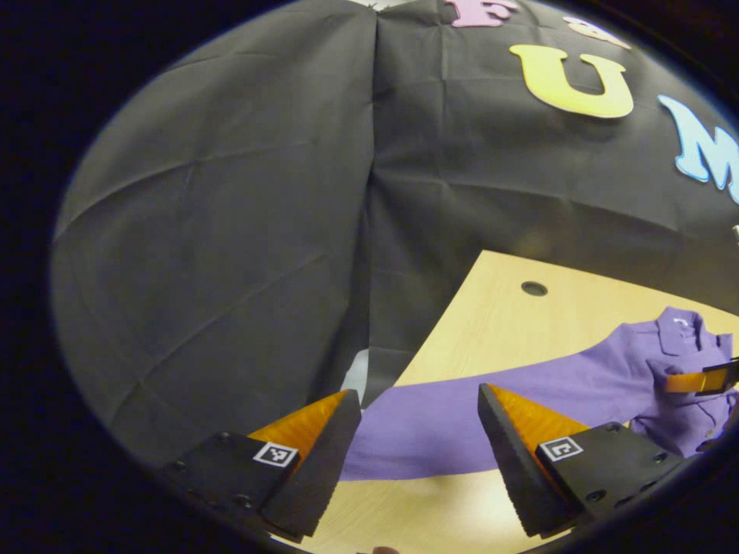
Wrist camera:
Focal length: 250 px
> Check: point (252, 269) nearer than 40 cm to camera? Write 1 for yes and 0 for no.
0
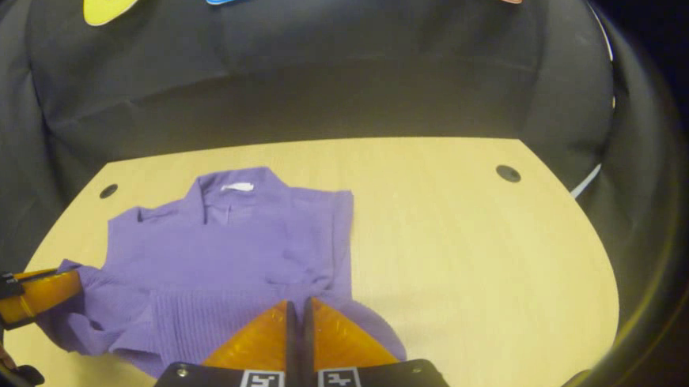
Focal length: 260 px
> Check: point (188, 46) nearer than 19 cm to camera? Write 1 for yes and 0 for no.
0
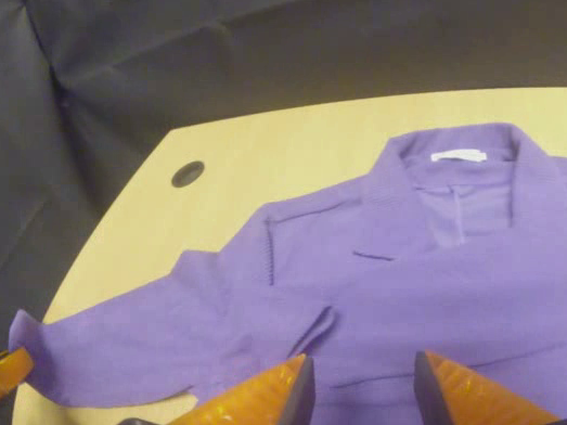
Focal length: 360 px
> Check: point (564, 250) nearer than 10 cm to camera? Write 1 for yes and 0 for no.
0
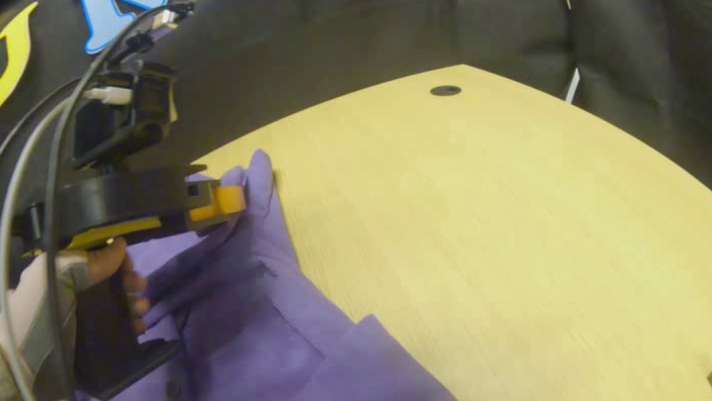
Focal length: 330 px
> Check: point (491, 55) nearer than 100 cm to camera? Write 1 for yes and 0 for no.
1
